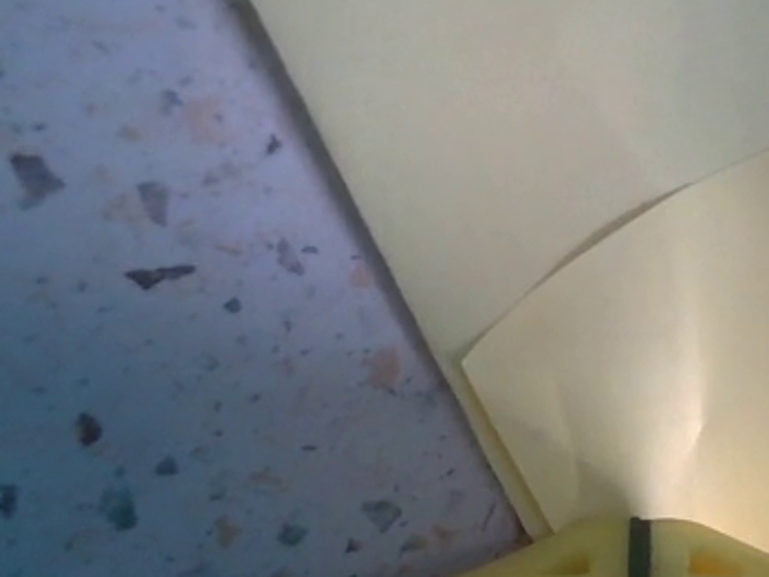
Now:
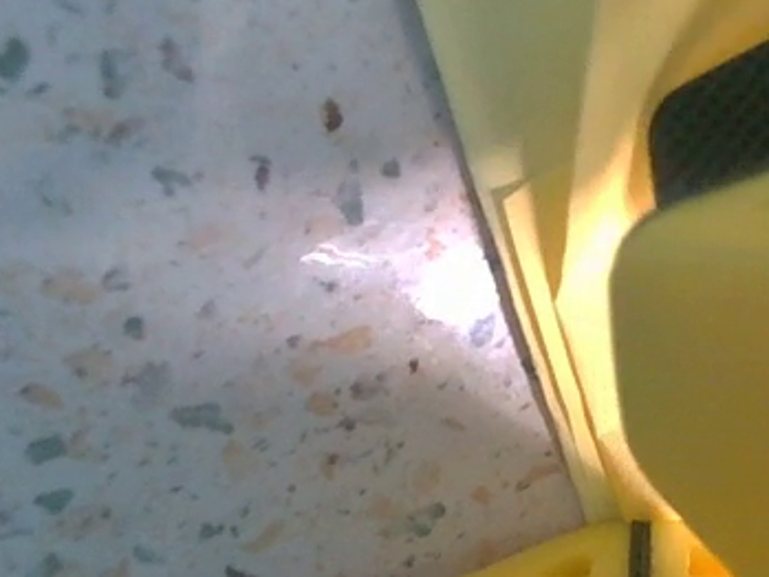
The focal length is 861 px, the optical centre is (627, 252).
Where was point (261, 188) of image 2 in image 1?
[8, 515]
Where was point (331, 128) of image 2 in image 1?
[89, 441]
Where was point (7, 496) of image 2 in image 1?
out of view
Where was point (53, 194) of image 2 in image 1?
out of view
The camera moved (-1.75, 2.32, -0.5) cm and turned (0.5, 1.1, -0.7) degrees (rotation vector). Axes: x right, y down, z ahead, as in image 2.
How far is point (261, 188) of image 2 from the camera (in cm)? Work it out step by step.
In image 1: (8, 515)
Lens distortion: too large to triangulate
Estimated depth ~ 6.3 cm
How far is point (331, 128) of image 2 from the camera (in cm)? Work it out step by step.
In image 1: (89, 441)
Lens distortion: small
Corrected for the turn = (89, 441) rotated by (-0.5, -1.1, 0.7) degrees = (62, 444)
Shift in y = 444 - 128 = 316 px
Pixels from centre = 444 - 252 = 192 px
Depth = (focal length * move down - pixels from centre * move ahead) / shift = (861 * 2.32 - 192 * (-0.5)) / 316 = (1997.52 - (-96)) / 316 = 2093.52 / 316 = 6.6 cm
